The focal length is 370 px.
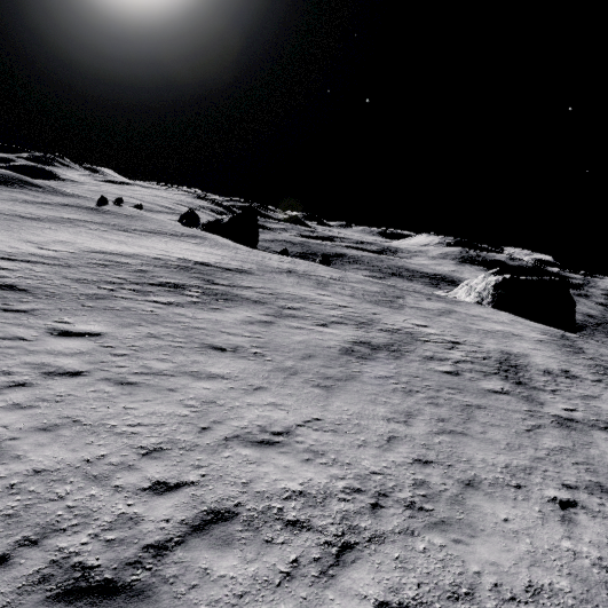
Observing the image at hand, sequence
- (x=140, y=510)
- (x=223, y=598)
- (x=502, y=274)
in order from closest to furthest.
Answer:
(x=223, y=598), (x=140, y=510), (x=502, y=274)

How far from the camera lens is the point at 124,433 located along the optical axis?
8.23m

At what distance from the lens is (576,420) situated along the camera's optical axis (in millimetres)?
13740

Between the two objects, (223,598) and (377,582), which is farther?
(377,582)

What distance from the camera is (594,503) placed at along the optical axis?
875 centimetres

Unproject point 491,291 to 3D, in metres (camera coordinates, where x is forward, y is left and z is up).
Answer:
(43.81, -23.32, 1.58)

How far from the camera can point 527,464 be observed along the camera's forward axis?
996cm

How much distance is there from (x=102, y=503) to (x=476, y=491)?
296 inches

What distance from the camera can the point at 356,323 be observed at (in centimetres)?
2207

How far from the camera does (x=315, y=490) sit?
7.51 metres

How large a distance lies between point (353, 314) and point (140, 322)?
43.8 feet

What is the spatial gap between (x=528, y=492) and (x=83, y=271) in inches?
874

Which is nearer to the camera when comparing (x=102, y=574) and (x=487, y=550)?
(x=102, y=574)

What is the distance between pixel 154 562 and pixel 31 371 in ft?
22.6

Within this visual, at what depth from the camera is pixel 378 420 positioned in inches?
427

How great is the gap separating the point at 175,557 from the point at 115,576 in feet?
2.49

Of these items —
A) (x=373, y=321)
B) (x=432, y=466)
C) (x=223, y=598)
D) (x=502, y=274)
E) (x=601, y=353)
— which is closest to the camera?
(x=223, y=598)

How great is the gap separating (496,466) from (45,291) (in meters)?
18.2

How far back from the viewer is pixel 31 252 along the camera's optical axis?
75.1 ft

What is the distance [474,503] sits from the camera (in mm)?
7972

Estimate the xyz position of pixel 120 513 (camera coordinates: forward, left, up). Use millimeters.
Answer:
(6241, 2859, -3283)

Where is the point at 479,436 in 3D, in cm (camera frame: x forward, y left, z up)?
(1102, -532, -399)

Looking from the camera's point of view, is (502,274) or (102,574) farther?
(502,274)
